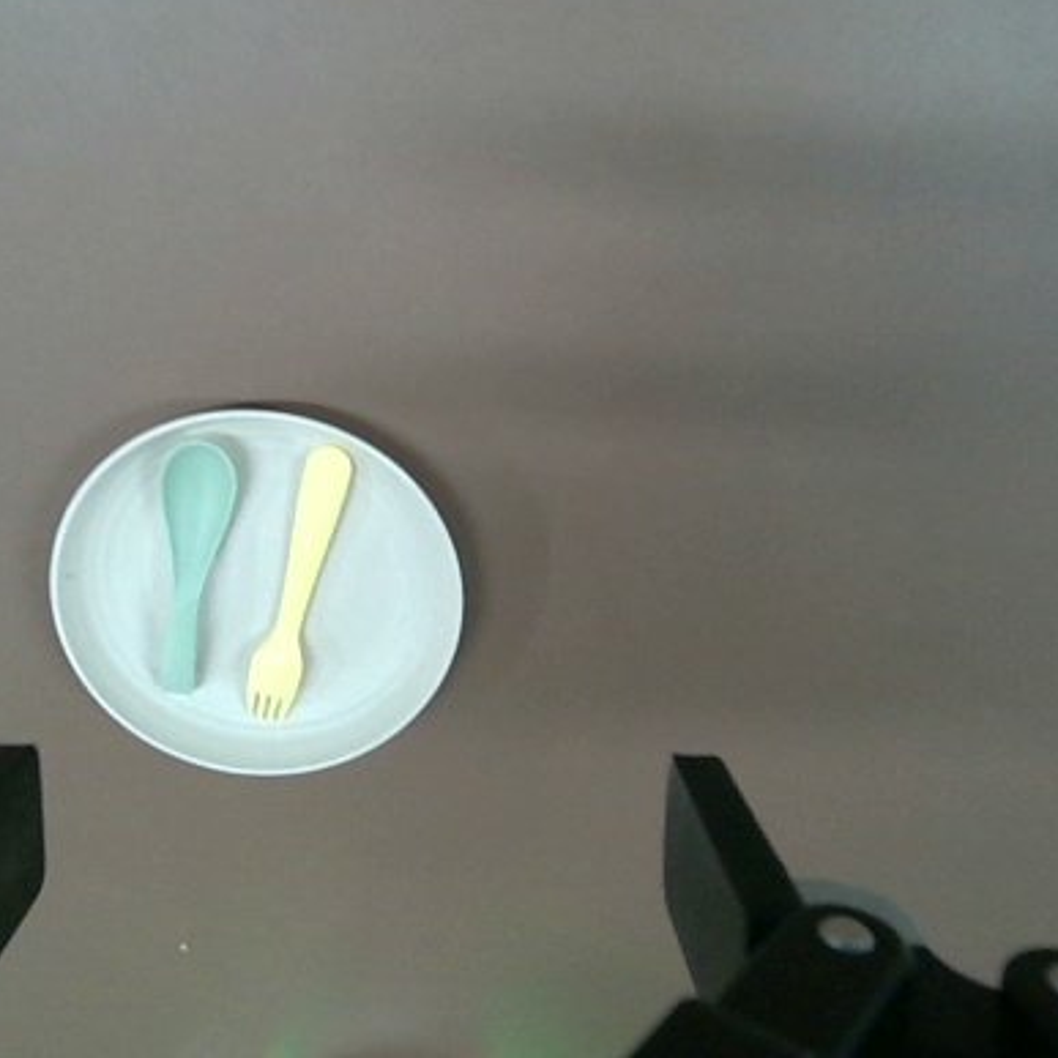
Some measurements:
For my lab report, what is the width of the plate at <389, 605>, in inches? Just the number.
7.8
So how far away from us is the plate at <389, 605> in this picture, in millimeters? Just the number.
531
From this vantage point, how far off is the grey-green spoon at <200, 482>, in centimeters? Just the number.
50.3
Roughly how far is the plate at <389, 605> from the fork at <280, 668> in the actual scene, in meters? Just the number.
0.064
